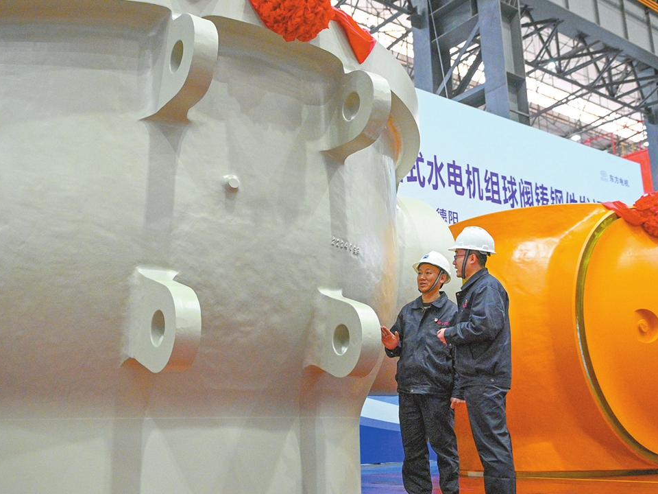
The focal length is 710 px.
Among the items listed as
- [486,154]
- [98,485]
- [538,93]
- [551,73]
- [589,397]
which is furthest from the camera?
[538,93]

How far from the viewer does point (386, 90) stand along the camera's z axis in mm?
2145

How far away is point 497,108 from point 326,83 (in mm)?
5883

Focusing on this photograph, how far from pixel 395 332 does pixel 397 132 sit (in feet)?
2.66

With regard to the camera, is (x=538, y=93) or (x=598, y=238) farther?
(x=538, y=93)

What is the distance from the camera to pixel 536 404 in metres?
4.07

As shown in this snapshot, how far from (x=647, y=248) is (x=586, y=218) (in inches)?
18.0

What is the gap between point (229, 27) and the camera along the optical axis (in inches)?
79.7

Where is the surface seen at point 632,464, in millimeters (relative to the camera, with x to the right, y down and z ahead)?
(1757, 1254, 4069)

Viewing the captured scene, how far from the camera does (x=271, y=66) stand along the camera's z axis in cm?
213

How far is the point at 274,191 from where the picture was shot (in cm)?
207

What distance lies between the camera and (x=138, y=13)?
193 centimetres

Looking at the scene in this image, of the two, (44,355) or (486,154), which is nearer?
(44,355)

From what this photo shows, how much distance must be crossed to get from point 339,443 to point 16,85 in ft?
4.55

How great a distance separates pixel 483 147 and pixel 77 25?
5366 mm

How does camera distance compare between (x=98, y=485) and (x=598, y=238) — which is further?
(x=598, y=238)

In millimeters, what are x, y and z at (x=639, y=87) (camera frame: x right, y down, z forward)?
(5471, -2812, 12416)

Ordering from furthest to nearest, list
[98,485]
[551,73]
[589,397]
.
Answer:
[551,73]
[589,397]
[98,485]

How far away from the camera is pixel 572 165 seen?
25.9 feet

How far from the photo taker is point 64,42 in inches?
75.7

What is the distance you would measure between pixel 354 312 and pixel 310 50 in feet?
2.64

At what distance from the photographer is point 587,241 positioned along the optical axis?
4176 millimetres

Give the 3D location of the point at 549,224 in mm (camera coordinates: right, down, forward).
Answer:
(1363, -142, 4368)
